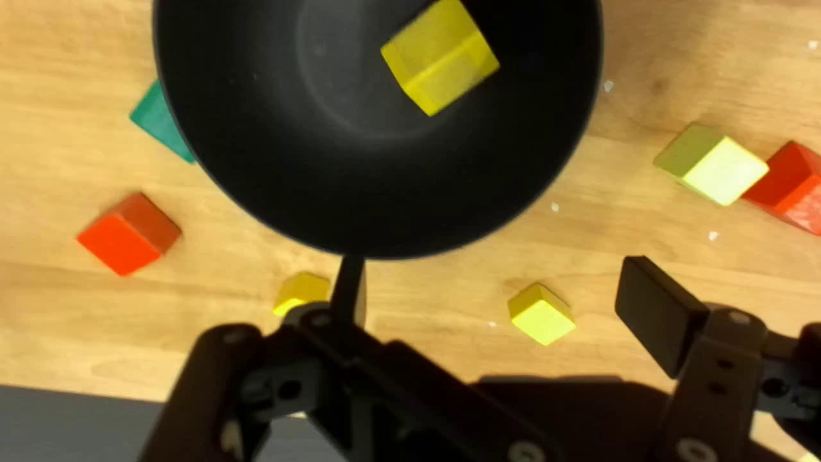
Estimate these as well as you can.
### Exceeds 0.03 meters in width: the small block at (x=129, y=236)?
Yes

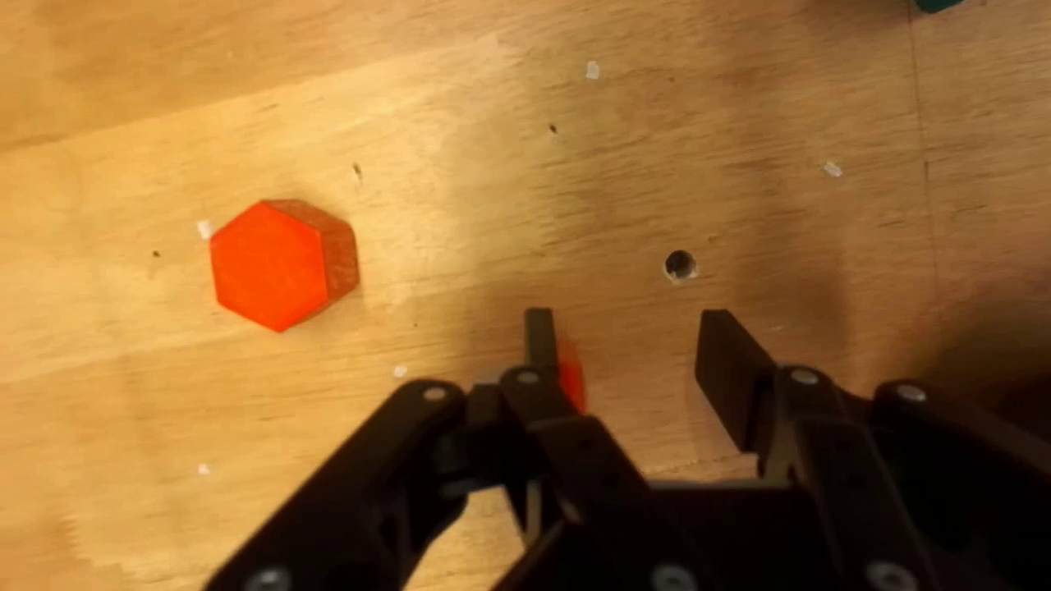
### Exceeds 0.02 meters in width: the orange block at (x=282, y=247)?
Yes

